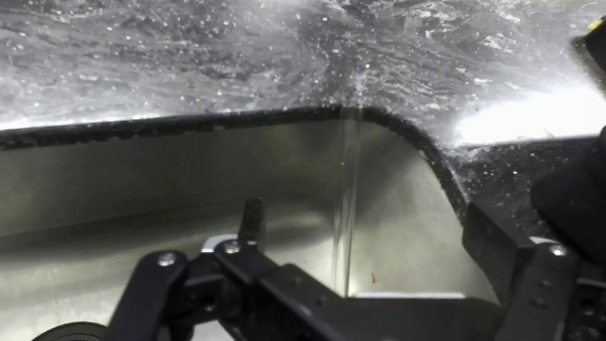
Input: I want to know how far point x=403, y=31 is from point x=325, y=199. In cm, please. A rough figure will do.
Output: 12 cm
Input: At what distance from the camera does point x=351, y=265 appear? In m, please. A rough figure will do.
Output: 0.25 m
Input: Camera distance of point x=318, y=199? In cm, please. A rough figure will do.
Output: 25 cm
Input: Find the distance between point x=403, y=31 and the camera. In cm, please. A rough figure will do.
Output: 21 cm
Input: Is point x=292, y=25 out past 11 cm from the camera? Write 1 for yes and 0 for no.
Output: 1
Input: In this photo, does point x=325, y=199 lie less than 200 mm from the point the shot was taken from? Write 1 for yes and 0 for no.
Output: 0
